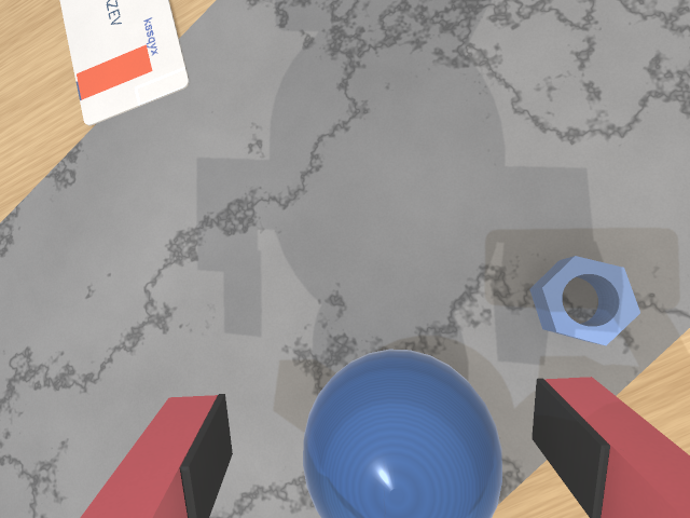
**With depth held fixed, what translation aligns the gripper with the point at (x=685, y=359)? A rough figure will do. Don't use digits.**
Right eleven centimetres / up one centimetre.

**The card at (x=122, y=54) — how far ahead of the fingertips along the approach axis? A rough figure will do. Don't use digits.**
Ten centimetres.

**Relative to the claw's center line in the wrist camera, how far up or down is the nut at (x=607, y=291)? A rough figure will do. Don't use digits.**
Up three centimetres.

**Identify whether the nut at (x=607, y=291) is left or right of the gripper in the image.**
Right.

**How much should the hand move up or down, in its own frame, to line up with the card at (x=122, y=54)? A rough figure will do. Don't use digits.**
Up twelve centimetres.

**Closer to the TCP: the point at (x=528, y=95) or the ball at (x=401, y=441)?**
The ball at (x=401, y=441).

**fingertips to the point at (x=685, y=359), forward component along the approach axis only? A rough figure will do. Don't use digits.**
Two centimetres.

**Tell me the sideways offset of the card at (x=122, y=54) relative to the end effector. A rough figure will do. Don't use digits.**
Left eleven centimetres.

